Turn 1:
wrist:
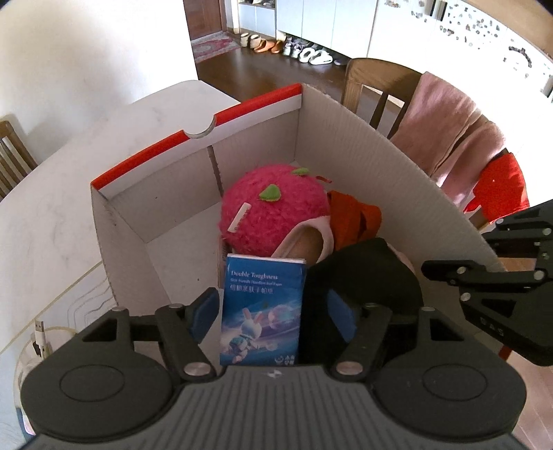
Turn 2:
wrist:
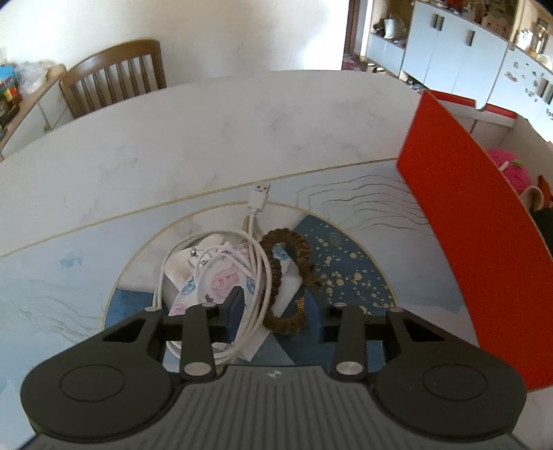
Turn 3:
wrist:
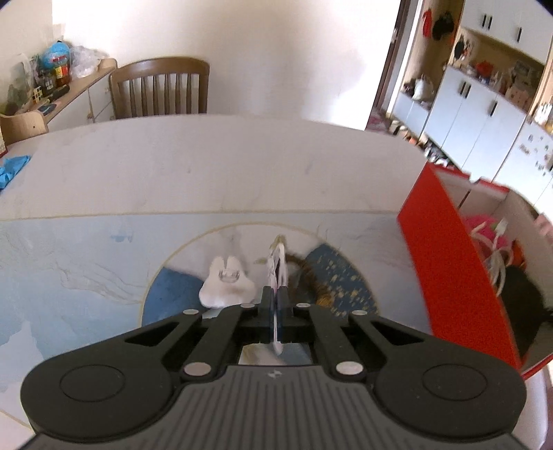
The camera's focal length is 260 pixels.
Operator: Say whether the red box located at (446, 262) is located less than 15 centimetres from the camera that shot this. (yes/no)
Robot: No
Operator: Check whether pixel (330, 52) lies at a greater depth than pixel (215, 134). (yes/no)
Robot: Yes
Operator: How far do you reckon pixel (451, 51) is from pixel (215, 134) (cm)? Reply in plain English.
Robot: 253.6 centimetres
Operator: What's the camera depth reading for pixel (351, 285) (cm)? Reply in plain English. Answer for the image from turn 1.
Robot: The depth is 15.7 centimetres.
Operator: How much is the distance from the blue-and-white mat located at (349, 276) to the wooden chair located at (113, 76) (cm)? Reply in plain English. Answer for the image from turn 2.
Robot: Looks like 111.3 centimetres.
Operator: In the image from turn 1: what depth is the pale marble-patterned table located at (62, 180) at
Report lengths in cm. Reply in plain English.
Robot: It's about 30.4 centimetres away.
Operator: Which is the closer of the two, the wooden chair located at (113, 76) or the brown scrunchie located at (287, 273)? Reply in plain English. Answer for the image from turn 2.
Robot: The brown scrunchie is the nearer one.
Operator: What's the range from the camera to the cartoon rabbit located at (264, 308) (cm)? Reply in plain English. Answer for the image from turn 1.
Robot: Close to 15.2 centimetres.
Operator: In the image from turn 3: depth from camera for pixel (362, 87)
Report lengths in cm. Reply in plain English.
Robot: Depth: 111.9 centimetres.
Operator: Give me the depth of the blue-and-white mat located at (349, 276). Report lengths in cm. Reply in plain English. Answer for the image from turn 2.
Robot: Close to 20.4 centimetres.
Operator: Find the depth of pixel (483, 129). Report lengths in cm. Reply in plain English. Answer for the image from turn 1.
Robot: 32.5 centimetres from the camera.
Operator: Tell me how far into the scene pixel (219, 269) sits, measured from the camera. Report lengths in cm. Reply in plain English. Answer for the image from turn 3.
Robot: It's about 24.7 centimetres away.
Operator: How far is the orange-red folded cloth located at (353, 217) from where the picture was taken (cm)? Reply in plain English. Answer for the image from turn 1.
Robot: It's roughly 17.8 centimetres from the lens.
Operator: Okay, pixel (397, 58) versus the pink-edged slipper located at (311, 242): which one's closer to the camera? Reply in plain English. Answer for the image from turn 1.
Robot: The closer one is the pink-edged slipper located at (311, 242).
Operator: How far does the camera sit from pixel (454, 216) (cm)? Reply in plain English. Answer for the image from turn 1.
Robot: Close to 15.3 centimetres.
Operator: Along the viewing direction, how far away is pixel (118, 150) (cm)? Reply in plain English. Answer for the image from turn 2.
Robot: That's 30.3 centimetres.
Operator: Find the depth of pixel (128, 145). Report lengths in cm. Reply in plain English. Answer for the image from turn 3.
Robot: I'd estimate 41.1 centimetres.
